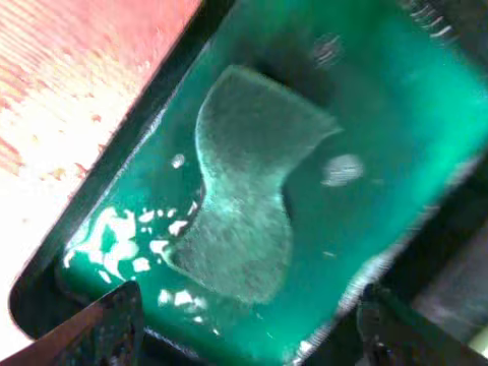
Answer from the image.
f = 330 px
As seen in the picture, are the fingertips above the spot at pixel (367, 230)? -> No.
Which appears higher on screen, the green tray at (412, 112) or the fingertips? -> The green tray at (412, 112).
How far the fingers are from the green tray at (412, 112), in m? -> 0.161m.
